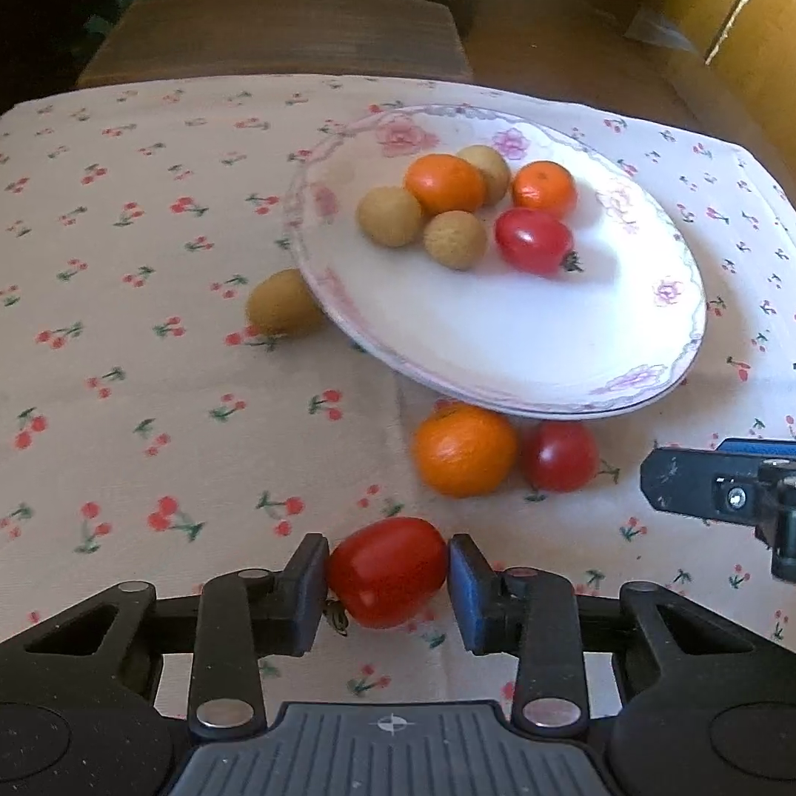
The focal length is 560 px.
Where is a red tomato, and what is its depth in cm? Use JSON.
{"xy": [386, 573], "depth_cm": 13.6}
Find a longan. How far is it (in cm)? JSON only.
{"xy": [284, 303], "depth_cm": 19.5}
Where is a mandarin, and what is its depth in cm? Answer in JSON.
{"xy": [464, 451], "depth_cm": 17.2}
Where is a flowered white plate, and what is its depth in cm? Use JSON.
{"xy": [542, 336], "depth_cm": 22.4}
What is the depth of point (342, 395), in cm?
20.4
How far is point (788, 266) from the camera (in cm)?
29.2
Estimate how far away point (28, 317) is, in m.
0.195
